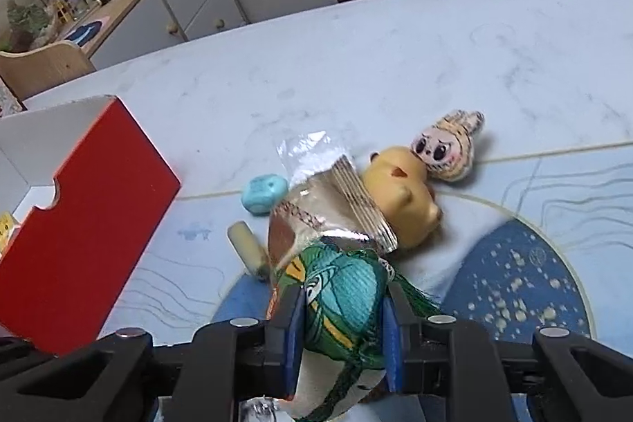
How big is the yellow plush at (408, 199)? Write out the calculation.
Real span ≈ 6.2 cm
Edge pixels: (381, 152), (429, 235)
Span in the image = sqrt((429 - 381)^2 + (235 - 152)^2) = 96 px
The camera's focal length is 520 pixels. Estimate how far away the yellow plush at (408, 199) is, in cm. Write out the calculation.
Distance from the camera = focal length * real span / span in the image = 520 * 6.2 / 96 = 33.6 cm
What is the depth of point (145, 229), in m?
0.420
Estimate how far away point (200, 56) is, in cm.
65.4
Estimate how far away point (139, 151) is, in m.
0.415
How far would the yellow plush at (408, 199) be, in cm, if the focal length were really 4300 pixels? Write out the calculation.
Distance from the camera = focal length * real span / span in the image = 4300 * 6.2 / 96 = 277.7 cm
